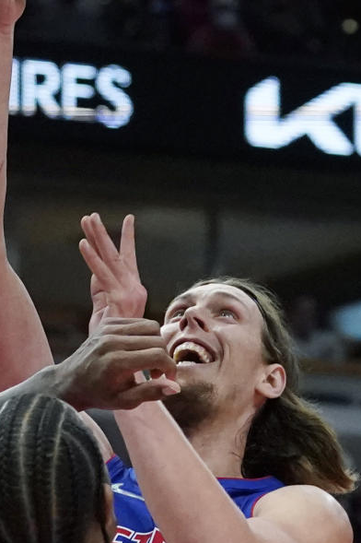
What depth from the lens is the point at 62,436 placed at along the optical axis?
16.5 ft

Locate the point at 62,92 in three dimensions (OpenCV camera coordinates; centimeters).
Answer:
(-76, -114, 2465)

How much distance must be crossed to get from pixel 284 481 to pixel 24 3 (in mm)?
1129

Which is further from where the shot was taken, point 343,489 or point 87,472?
point 343,489

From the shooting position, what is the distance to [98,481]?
16.6 feet

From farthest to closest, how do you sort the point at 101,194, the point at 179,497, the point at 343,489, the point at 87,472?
the point at 101,194, the point at 343,489, the point at 179,497, the point at 87,472

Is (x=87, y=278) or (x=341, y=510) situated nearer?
(x=341, y=510)

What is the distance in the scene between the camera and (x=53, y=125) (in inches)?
987

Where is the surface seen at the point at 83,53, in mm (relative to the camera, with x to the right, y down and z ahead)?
(-626, -1398, 24830)

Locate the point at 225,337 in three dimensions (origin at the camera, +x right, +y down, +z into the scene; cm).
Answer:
(9, 13, 750)

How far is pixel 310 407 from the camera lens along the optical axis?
790 centimetres

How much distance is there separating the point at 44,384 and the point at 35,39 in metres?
18.9

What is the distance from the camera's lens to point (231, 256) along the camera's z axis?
33.3 metres

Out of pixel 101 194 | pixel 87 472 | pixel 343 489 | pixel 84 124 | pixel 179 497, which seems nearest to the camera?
pixel 87 472

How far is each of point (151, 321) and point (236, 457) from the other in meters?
1.88

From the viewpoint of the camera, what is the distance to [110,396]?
18.6ft

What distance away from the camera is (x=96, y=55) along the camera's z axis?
2492cm

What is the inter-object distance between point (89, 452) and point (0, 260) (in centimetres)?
262

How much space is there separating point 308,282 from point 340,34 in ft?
15.7

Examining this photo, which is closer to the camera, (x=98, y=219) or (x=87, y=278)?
(x=98, y=219)

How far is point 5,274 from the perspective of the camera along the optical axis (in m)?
7.66

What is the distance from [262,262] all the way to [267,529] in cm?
2708

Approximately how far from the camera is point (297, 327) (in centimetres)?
2986
